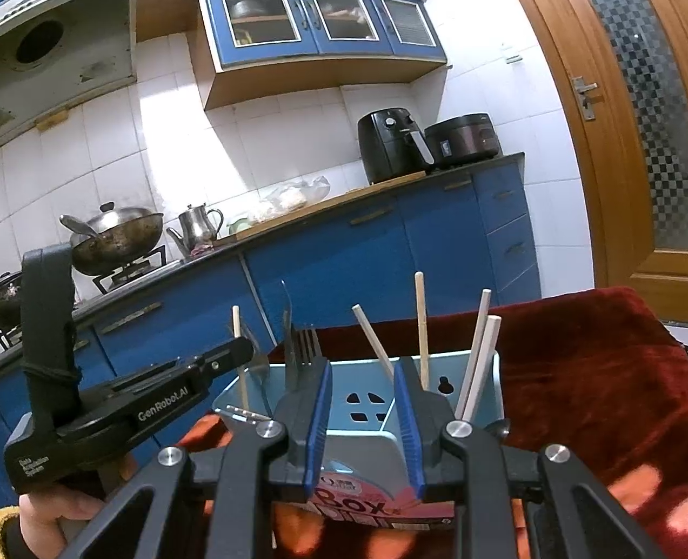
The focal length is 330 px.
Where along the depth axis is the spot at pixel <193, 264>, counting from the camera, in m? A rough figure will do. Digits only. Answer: 0.65
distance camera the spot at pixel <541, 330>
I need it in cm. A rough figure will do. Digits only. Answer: 34
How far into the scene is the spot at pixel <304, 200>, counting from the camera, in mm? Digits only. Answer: 1008
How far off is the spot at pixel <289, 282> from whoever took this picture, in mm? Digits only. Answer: 781
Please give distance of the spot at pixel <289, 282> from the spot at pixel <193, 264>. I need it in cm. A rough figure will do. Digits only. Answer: 23
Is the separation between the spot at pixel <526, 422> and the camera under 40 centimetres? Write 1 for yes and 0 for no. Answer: 1
